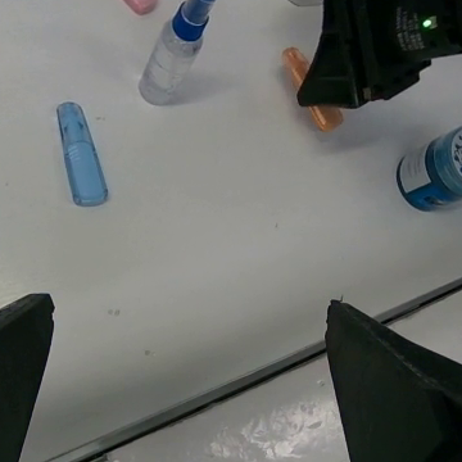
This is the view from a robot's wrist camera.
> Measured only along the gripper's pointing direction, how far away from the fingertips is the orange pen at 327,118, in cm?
Around 31.5 centimeters forward.
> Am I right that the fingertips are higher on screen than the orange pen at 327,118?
No.
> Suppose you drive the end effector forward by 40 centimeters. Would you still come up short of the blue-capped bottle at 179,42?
no
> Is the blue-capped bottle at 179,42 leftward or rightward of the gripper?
The answer is left.
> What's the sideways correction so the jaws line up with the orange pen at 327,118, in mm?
117 millimeters to the right to line up with the orange pen at 327,118.
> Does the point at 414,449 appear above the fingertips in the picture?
No.
